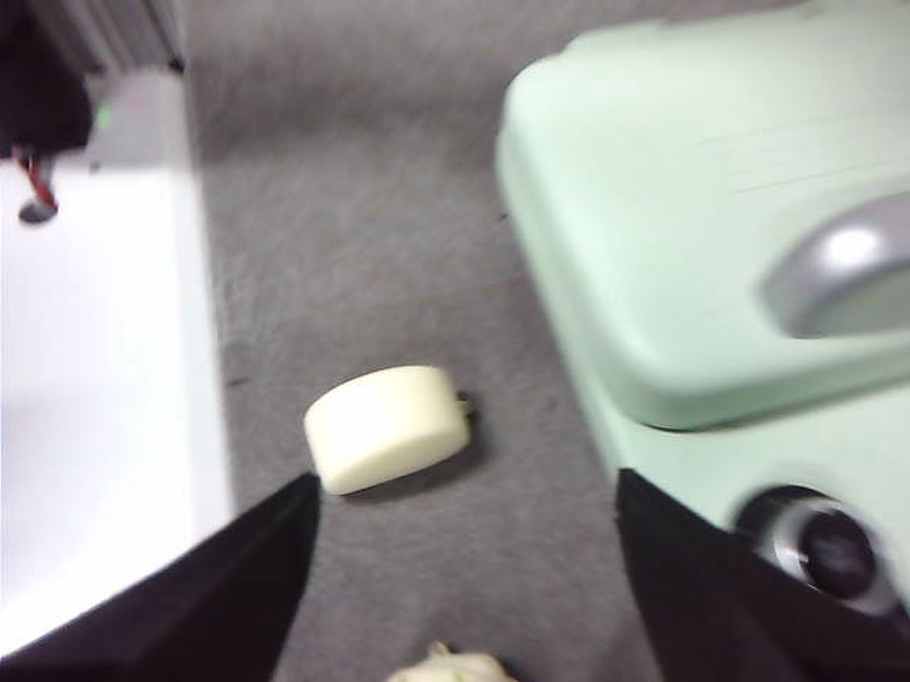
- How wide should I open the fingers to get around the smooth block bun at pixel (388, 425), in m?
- To fit around the smooth block bun at pixel (388, 425), the fingers should spread 0.044 metres.
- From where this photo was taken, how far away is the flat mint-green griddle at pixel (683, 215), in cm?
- The z-distance from the camera to the flat mint-green griddle at pixel (683, 215) is 22.4 centimetres.
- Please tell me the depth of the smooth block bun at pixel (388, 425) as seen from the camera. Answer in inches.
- From where the picture was taken, the smooth block bun at pixel (388, 425) is about 9.6 inches away.
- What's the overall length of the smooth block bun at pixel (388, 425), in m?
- From one end to the other, the smooth block bun at pixel (388, 425) is roughly 0.065 metres.
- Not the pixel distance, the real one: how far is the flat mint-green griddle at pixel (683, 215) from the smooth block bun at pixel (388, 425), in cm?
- Straight-line distance, the flat mint-green griddle at pixel (683, 215) to the smooth block bun at pixel (388, 425): 13.1 centimetres.
